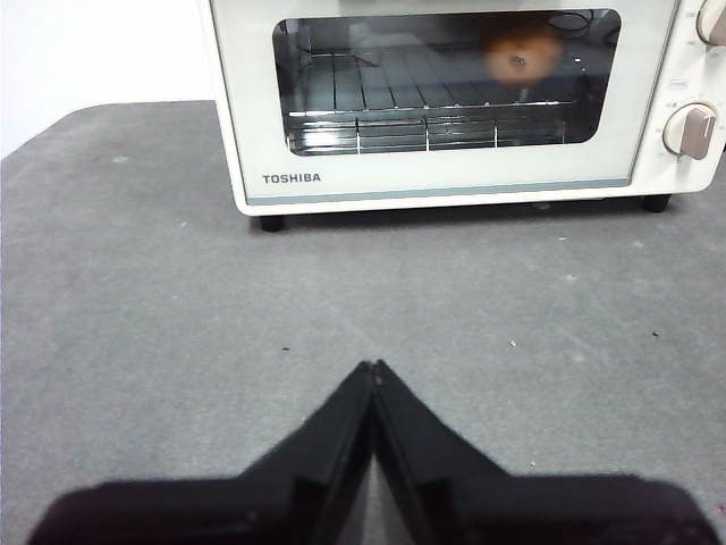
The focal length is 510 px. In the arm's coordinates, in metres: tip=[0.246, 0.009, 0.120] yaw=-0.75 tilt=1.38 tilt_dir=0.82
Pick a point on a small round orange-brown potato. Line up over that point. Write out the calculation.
Small round orange-brown potato: at (521, 53)
Where the gripper would land: below the image
Offset right in the image ~ 0.097 m
Offset up in the image ~ 0.269 m
Image right, in the arm's axes = (cos(yaw), sin(yaw)) = (cos(-0.75), sin(-0.75)) = (0.732, -0.682)
Image up, in the arm's axes = (-sin(yaw), cos(yaw)) = (0.682, 0.732)
Move = offset right * image right + offset up * image up = 0.097 * (0.732, -0.682) + 0.269 * (0.682, 0.732) = (0.254, 0.131) m
Goal = tip + move = (0.246, 0.009) + (0.254, 0.131) = (0.500, 0.140) m
Distance to move = sqrt(0.254**2 + 0.131**2) = 0.286 m
Lined up before moving (within 0.02 m)? 0.286 >= 0.02, so no
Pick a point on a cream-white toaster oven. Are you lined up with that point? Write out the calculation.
Cream-white toaster oven: at (454, 175)
Where the gripper would land: below the image
Offset right in the image ~ 0.060 m
Offset up in the image ~ 0.269 m
Image right, in the arm's axes = (cos(yaw), sin(yaw)) = (cos(-0.75), sin(-0.75)) = (0.732, -0.682)
Image up, in the arm's axes = (-sin(yaw), cos(yaw)) = (0.682, 0.732)
Move = offset right * image right + offset up * image up = 0.060 * (0.732, -0.682) + 0.269 * (0.682, 0.732) = (0.227, 0.156) m
Goal = tip + move = (0.246, 0.009) + (0.227, 0.156) = (0.473, 0.165) m
Distance to move = sqrt(0.227**2 + 0.156**2) = 0.275 m
Lined up (within 0.02 m)? 0.275 >= 0.02, so no
